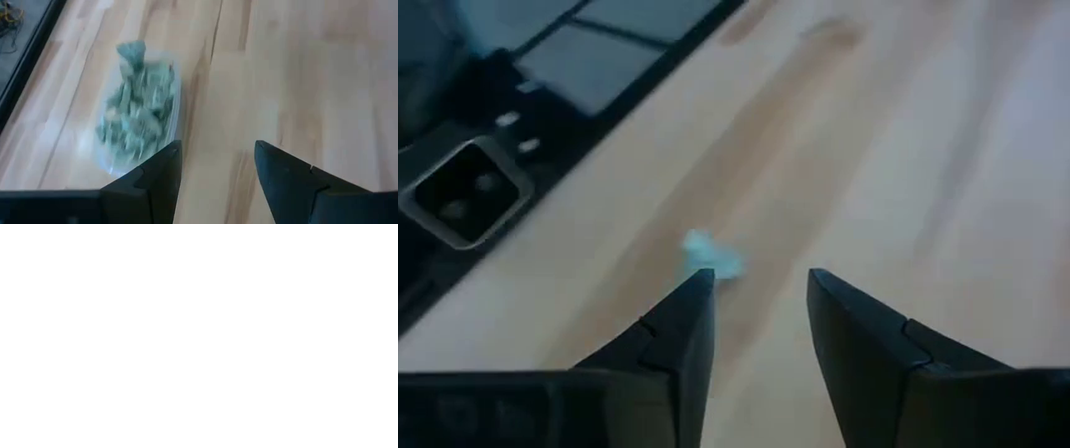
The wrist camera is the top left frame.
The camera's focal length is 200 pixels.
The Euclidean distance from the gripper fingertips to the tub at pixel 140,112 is 5.0 in.
